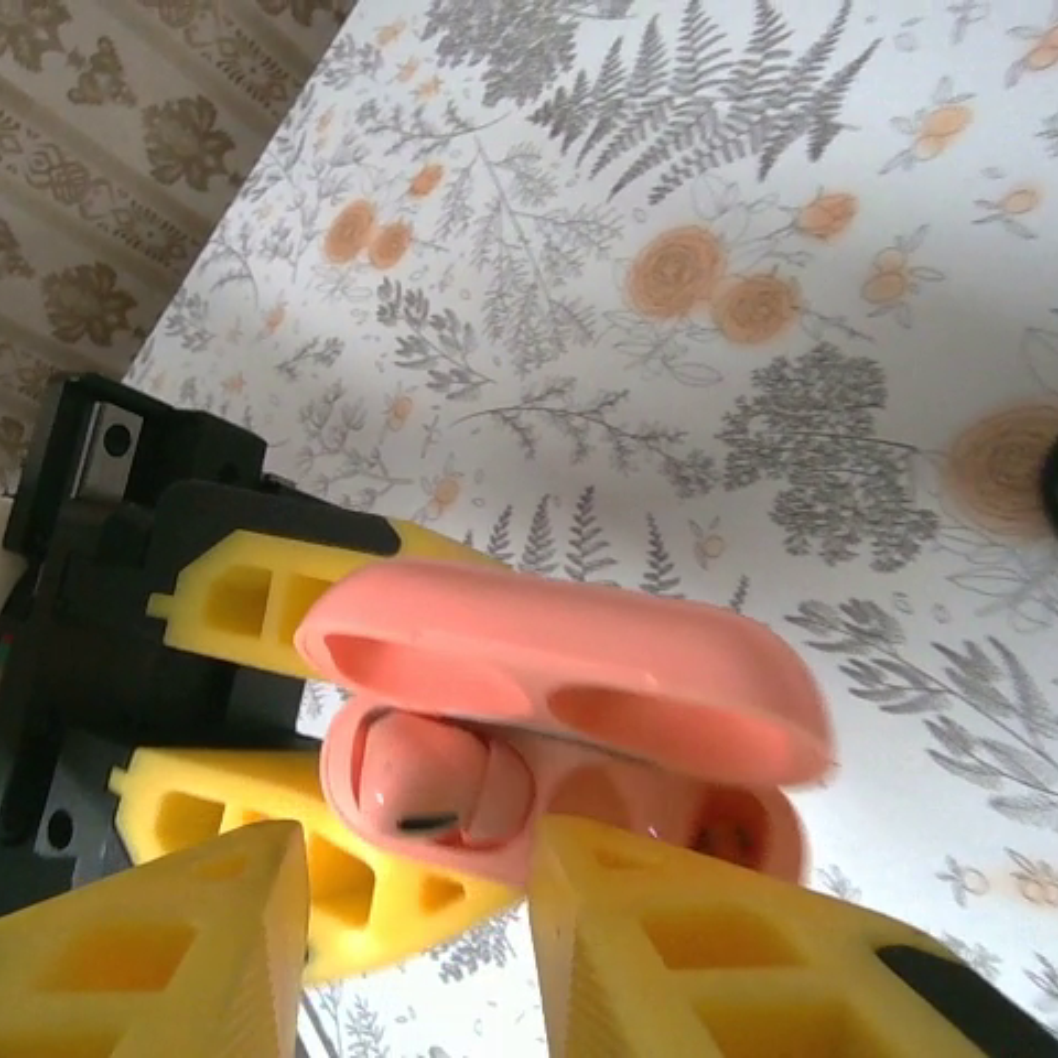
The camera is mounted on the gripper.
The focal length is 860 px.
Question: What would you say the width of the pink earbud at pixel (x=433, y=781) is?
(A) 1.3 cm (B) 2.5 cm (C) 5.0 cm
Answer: A

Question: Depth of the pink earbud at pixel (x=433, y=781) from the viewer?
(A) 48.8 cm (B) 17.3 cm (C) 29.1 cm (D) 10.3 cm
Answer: D

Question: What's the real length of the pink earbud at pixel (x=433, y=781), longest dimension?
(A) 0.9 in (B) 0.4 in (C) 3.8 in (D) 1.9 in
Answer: A

